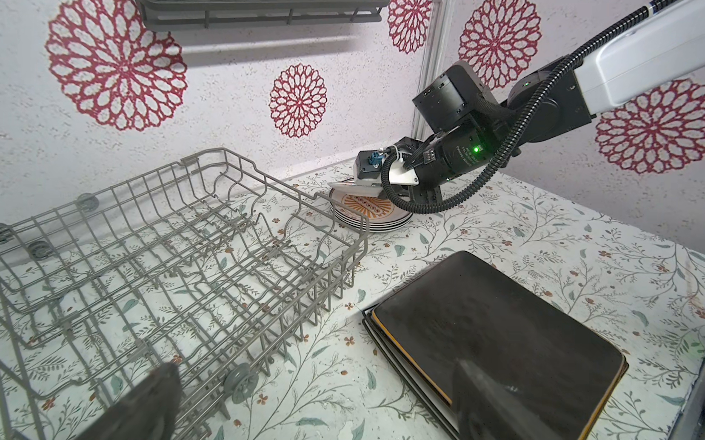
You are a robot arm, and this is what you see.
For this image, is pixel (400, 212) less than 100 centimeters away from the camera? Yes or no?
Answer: Yes.
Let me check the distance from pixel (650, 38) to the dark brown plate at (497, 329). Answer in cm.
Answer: approx 30 centimeters
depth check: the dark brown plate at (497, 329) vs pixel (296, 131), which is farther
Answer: Pixel (296, 131) is more distant.
